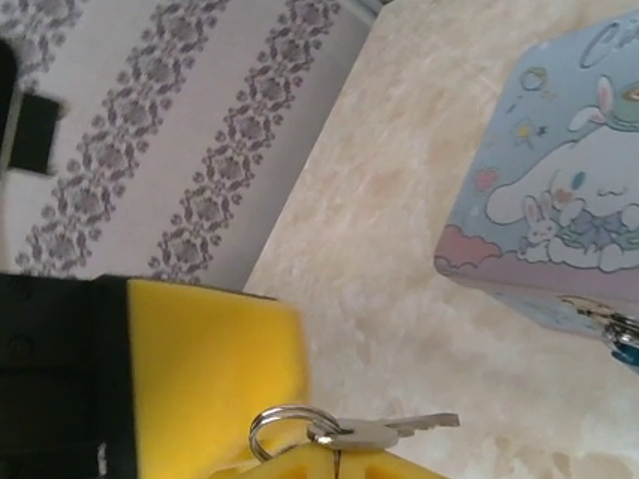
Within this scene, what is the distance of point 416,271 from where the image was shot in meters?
0.427

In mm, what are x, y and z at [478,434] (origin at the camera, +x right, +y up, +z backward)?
(84, -104, -308)

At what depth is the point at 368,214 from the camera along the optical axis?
1.741 feet

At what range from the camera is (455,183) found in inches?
17.23

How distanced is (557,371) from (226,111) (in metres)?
0.572

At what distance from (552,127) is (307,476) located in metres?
0.218

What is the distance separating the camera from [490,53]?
1.593 ft

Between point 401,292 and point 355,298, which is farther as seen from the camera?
point 355,298

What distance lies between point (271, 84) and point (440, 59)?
28.4 cm

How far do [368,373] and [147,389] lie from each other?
0.292m

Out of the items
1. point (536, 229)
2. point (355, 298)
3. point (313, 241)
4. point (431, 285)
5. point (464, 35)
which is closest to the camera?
point (536, 229)

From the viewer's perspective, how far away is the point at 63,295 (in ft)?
0.515

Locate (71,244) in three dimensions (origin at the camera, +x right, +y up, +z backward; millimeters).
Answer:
(-286, -6, -684)

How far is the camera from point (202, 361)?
127mm

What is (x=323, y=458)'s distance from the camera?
84 millimetres

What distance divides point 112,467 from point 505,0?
49.3 cm

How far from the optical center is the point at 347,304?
48.6 centimetres

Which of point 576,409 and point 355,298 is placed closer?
point 576,409

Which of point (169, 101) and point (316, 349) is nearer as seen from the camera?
point (316, 349)

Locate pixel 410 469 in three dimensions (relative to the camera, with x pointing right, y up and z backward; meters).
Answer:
(0.013, -0.032, -0.080)

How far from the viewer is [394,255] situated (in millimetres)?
464

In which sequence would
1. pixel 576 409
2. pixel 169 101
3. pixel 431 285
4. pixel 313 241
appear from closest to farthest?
pixel 576 409
pixel 431 285
pixel 313 241
pixel 169 101

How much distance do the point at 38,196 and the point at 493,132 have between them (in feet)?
1.805
